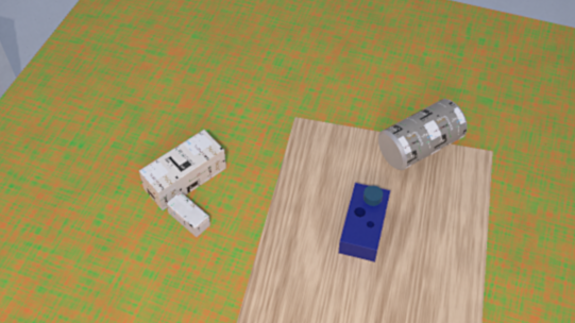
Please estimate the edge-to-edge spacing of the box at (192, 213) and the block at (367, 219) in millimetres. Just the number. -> 188
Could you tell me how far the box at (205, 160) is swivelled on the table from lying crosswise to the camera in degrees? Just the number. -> 41
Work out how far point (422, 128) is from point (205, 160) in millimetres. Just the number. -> 322
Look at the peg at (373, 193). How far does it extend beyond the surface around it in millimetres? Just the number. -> 13
